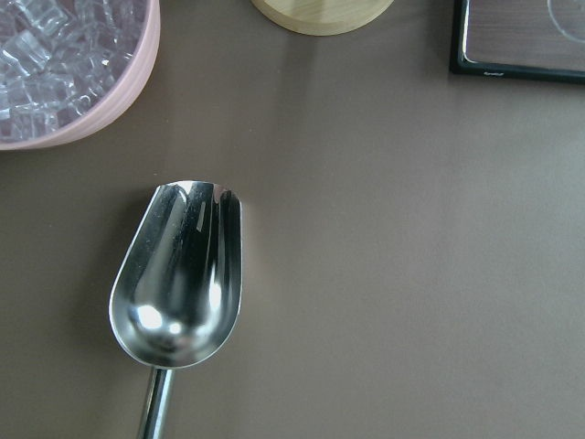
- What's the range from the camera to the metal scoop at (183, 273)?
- 13.3 inches
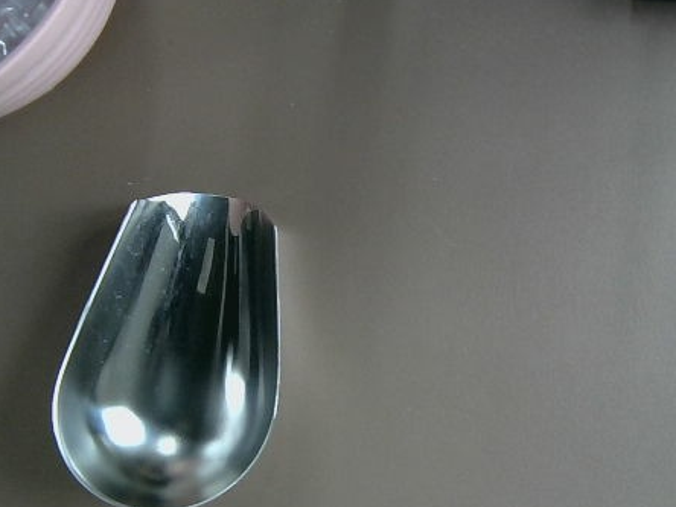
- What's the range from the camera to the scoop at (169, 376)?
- 13.0 inches
